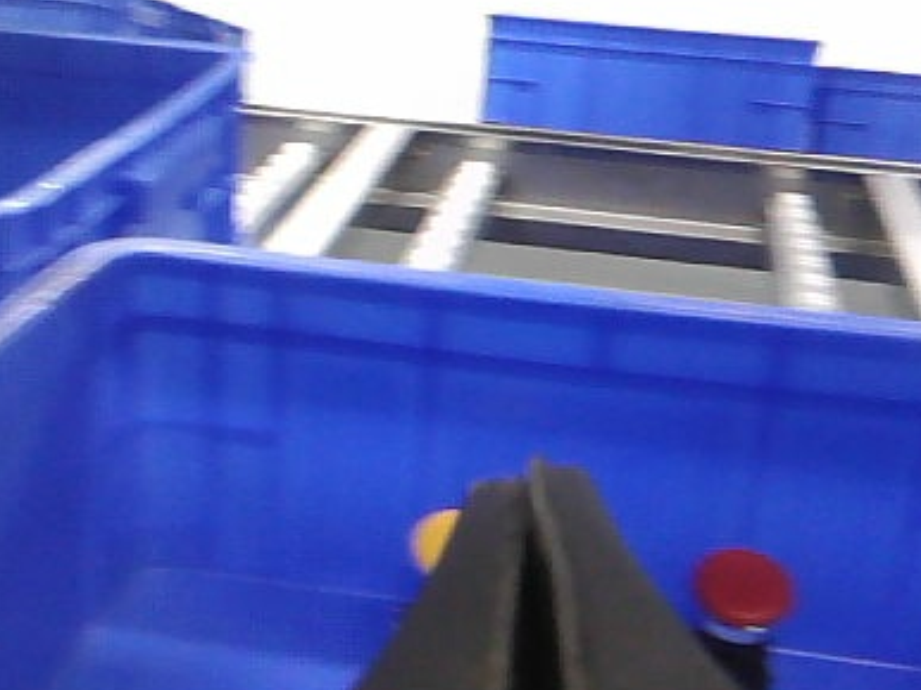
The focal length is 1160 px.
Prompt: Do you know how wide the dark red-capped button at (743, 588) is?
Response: 1.4 inches.

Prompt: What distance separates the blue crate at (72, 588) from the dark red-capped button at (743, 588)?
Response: 10.0 inches.

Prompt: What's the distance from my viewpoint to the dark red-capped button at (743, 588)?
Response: 16.1 inches.

